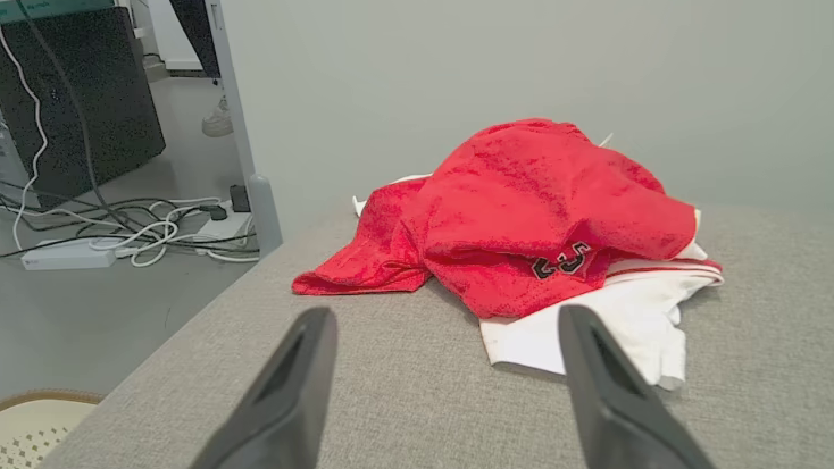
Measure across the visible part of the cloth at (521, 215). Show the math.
True size ~ 25.1 cm
Opposite edges: (314, 295), (645, 169)
Size in pixels = sqrt((645 - 314)**2 + (295 - 169)**2) = 354 px
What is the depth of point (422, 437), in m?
0.25
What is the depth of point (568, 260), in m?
0.33
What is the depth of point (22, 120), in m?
1.40
